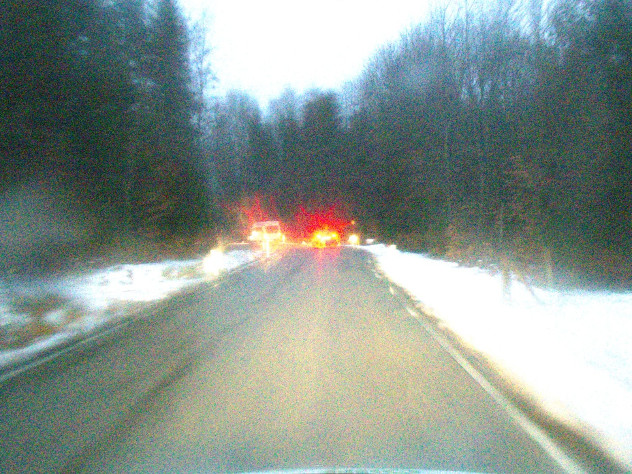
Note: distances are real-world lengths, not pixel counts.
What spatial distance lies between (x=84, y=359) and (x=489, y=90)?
23.4 metres

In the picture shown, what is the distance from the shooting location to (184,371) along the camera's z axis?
7060mm

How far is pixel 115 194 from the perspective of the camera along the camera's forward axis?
1229 inches

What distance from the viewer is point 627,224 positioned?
1020 inches

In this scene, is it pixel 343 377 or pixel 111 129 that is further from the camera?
pixel 111 129

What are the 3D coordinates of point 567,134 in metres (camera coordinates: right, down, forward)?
(10.31, -4.02, 25.87)

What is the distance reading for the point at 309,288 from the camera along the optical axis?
683 inches

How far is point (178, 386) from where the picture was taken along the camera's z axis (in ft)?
21.0

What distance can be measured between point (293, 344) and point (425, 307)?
553 centimetres

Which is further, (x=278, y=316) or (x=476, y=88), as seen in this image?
(x=476, y=88)

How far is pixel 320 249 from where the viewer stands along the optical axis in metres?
53.2

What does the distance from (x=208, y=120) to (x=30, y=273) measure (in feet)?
33.8

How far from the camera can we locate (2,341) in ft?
34.9

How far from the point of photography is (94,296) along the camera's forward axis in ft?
58.9

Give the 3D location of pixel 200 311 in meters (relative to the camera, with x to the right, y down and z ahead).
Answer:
(-2.36, 1.46, 13.16)

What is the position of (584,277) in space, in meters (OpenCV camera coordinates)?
(9.58, 1.36, 22.45)

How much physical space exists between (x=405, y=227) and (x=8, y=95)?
4171cm

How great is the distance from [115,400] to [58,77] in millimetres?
29058

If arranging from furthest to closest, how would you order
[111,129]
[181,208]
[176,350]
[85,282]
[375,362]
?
[181,208], [111,129], [85,282], [176,350], [375,362]

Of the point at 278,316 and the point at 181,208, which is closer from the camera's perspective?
the point at 278,316

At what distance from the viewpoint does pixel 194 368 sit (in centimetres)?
707

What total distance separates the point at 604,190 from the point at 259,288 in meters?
19.3

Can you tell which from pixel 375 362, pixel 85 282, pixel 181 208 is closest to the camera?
pixel 375 362
